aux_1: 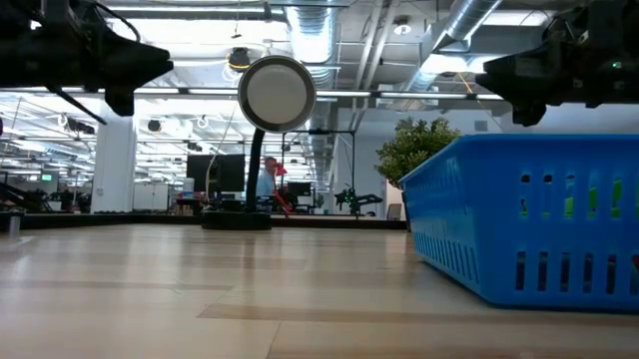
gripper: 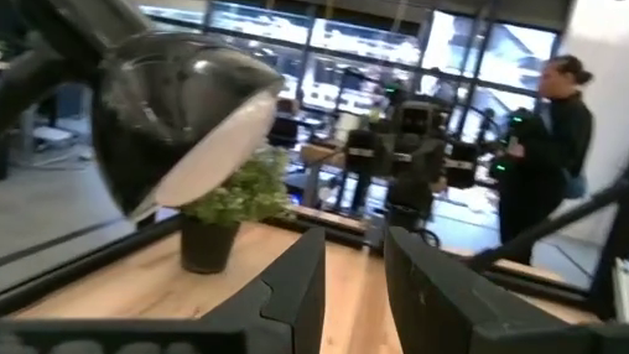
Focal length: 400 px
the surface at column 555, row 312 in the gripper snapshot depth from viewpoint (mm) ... 663
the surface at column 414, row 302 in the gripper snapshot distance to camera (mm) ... 83
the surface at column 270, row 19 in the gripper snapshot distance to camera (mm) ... 4643
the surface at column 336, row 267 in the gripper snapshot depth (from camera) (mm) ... 664
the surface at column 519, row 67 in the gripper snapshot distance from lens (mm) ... 4362
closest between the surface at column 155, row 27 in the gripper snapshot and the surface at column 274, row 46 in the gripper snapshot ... surface at column 155, row 27 in the gripper snapshot
